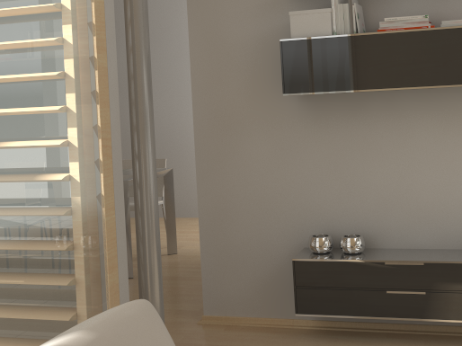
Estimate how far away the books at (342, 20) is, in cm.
441.6
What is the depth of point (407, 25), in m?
4.279
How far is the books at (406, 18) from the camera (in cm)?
429.4
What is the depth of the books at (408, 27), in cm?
428.5
